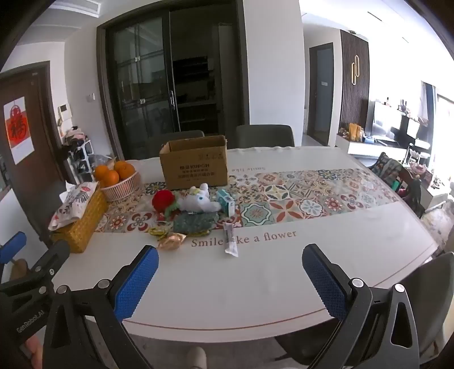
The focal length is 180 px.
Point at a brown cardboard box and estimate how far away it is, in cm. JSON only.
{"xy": [189, 162], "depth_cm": 57.9}
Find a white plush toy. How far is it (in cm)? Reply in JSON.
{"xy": [196, 201], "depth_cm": 48.8}
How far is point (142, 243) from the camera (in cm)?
43.6
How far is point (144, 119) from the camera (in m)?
1.640
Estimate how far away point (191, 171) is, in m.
0.600
